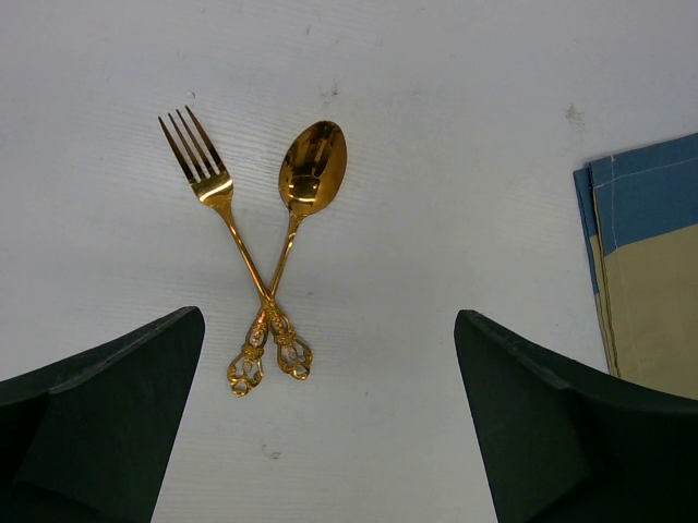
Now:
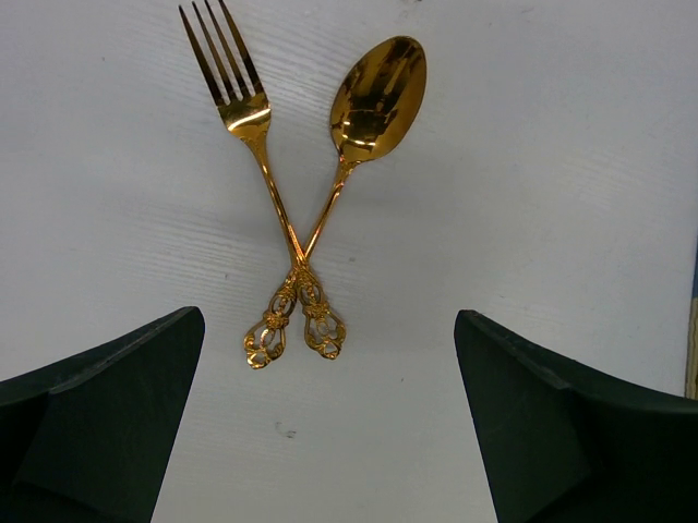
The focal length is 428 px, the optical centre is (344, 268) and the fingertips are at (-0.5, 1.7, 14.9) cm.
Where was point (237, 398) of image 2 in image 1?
[225, 426]
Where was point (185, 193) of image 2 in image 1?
[170, 254]
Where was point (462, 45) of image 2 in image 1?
[372, 121]
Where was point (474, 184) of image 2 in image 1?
[400, 223]
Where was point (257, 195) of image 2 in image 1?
[228, 249]
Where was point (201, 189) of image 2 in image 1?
[182, 249]
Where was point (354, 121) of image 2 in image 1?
[297, 184]
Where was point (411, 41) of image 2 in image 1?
[329, 124]
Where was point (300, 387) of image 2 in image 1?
[279, 409]
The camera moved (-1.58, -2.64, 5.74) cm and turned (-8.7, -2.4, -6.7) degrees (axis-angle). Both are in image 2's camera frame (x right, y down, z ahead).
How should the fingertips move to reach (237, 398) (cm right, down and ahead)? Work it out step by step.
In image 1: (225, 426)
Lens distortion: small
Corrected for the turn = (225, 426) rotated by (8.7, 2.4, 6.7) degrees = (235, 341)
Parallax in y = 341 − 398 = -57 px
Pixels from centre = 341 − 268 = 73 px
Depth = (focal length × move down − pixels from centre × move ahead) / parallax = (428 × (-2.64) − 73 × 5.74) / (-57) = (-1129.92 − 419.02) / (-57) = -1548.94 / (-57) = 27.2 cm
Right of the camera = (x − centre x) × depth / focal length = (237 − 344) × 27.2 / 428 = -6.8 cm
Down from the camera = (y − centre y) × depth / focal length = (398 − 268) × 27.2 / 428 = 8.3 cm
From the fingertips = (right, down, depth) − fingertips = (-6.8, 8.3, 27.2) − (-0.5, 1.7, 14.9) = (-6.3, 6.6, 12.3) cm
Between the fingers? no
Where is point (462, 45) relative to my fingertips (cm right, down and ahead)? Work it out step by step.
In image 1: (372, 121)
Lens distortion: small
Corrected for the turn = (372, 121) rotated by (8.7, 2.4, 6.7) degrees = (415, 49)
Parallax in x = 415 − 462 = -47 px
Pixels from centre = 415 − 344 = 71 px
Depth = (focal length × move right − pixels from centre × move ahead) / parallax = (428 × (-1.58) − 71 × 5.74) / (-47) = (-676.24 − 407.54) / (-47) = -1083.78 / (-47) = 23.1 cm
Right of the camera ≈ 6.4 cm
Down from the camera ≈ -12.3 cm
From the fingertips = (right, down, depth) − fingertips = (6.4, -12.3, 23.1) − (-0.5, 1.7, 14.9) = (6.9, -14.0, 8.2) cm
Between the fingers? no
